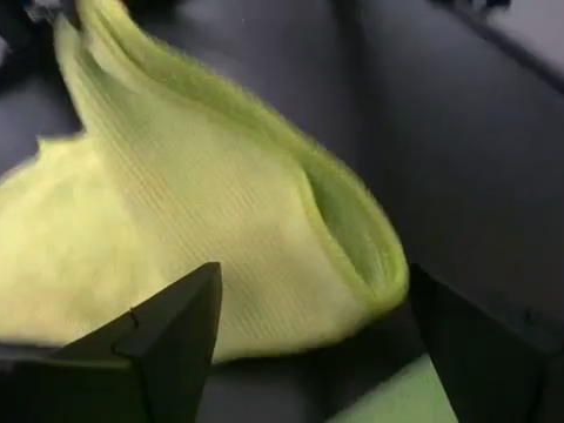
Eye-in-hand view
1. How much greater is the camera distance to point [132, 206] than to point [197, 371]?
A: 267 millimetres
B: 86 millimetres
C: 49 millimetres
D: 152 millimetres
C
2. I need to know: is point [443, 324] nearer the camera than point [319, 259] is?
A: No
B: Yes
B
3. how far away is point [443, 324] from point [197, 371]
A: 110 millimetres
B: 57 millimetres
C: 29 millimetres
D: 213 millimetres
B
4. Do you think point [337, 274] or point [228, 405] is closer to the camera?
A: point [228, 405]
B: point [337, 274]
B
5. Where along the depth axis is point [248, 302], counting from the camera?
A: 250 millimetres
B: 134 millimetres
B
